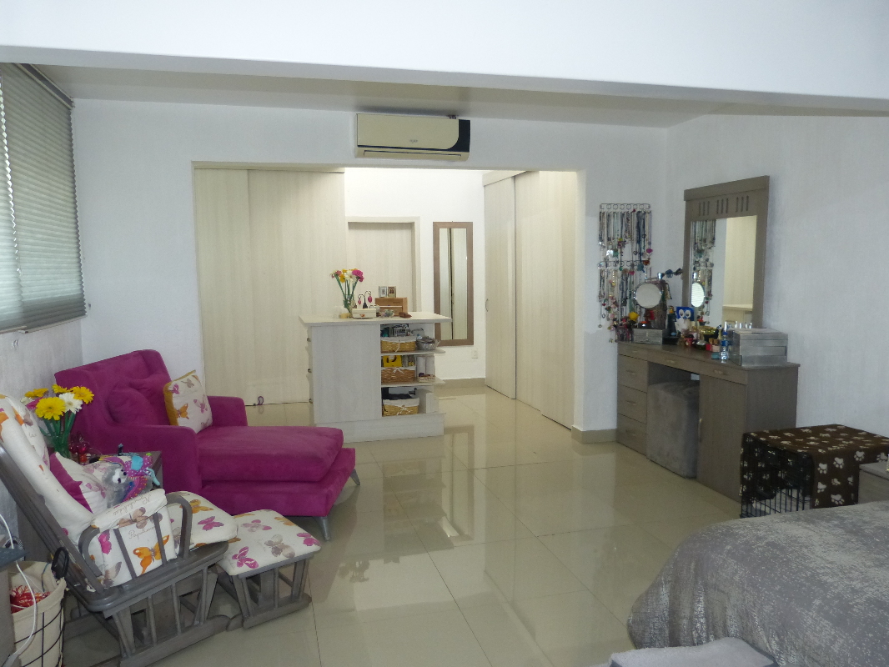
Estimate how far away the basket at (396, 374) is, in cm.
562.5
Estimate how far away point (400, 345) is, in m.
5.52
